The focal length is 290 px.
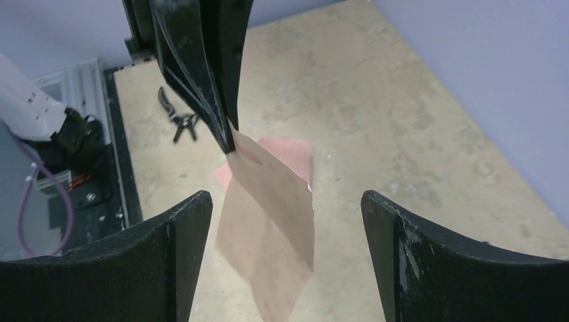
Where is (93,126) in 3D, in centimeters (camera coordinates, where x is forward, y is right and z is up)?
(62.5, -42.5, 8.3)

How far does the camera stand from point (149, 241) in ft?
0.282

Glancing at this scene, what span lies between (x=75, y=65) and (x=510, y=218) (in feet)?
3.316

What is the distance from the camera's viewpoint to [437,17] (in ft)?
2.050

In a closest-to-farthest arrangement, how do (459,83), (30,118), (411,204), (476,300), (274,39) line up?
(476,300), (30,118), (411,204), (459,83), (274,39)

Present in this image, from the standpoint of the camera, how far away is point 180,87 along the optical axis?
0.221 metres

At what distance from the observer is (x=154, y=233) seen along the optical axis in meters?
0.091

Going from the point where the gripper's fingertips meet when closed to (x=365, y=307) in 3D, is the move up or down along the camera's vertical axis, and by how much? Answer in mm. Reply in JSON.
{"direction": "down", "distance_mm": 205}

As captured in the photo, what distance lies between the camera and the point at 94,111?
65.2 centimetres

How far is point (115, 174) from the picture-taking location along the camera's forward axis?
58.3 cm

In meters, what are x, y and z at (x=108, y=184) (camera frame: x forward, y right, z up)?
(0.565, -0.355, -0.039)

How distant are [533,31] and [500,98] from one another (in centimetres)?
12.6

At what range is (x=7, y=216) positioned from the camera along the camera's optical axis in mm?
545

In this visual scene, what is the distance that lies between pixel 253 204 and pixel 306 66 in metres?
0.501

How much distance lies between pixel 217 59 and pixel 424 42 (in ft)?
2.155

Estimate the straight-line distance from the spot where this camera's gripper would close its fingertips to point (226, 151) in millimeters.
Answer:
104

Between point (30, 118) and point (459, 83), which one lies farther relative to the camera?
point (459, 83)

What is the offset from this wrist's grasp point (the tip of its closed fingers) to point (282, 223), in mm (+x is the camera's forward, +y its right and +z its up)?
(105, -5, -25)

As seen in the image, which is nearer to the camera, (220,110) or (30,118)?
(220,110)

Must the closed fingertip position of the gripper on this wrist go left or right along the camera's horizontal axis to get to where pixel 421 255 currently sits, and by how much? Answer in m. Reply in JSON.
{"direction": "right", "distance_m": 0.040}

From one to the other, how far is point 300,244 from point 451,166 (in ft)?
1.520

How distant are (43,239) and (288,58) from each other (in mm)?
627

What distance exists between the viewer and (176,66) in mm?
204

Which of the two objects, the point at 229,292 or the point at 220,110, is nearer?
the point at 220,110

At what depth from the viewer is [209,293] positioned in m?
0.486

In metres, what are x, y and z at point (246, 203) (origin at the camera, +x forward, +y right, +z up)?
(0.303, -0.045, -0.040)

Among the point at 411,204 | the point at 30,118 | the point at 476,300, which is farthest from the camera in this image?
the point at 411,204
